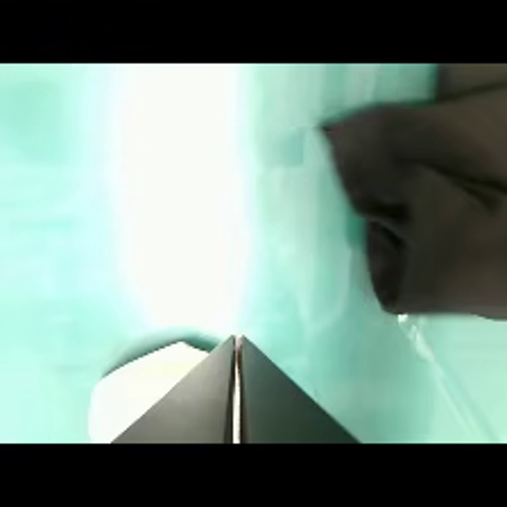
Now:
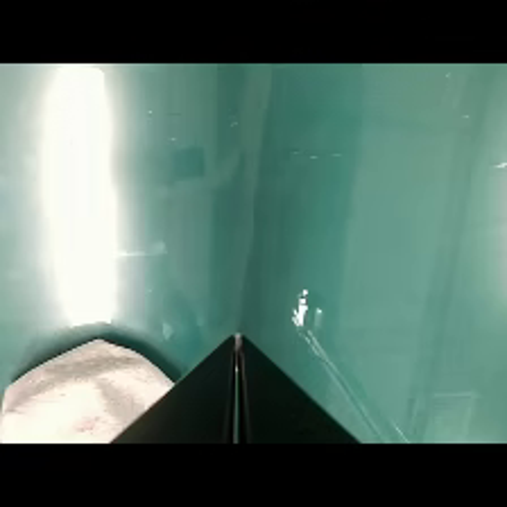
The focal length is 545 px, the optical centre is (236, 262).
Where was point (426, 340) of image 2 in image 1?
out of view
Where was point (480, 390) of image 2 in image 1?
out of view
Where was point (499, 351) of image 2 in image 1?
out of view
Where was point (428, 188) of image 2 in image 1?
out of view
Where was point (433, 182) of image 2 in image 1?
out of view
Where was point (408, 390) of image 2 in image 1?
out of view
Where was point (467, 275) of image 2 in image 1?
out of view
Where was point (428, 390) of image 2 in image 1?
out of view
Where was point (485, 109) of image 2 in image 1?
out of view
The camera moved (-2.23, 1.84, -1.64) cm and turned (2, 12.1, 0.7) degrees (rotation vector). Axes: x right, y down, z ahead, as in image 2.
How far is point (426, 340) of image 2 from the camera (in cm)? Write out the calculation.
Match in image 1: out of view, so can't triangulate
Depth ≈ 47.1 cm
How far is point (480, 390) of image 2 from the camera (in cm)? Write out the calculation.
Match in image 1: out of view, so can't triangulate
Depth ≈ 49.5 cm
